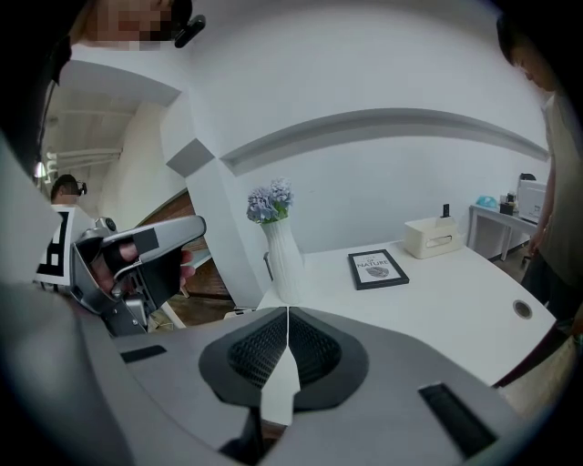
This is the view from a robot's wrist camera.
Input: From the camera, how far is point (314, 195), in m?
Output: 0.968 metres.
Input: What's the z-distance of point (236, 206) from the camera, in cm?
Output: 101.7 centimetres.
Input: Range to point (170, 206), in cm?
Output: 133.2 centimetres.
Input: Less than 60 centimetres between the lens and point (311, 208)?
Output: No.
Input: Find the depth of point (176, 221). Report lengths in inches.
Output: 3.8 inches.
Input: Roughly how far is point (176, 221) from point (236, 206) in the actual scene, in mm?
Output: 1003 millimetres.
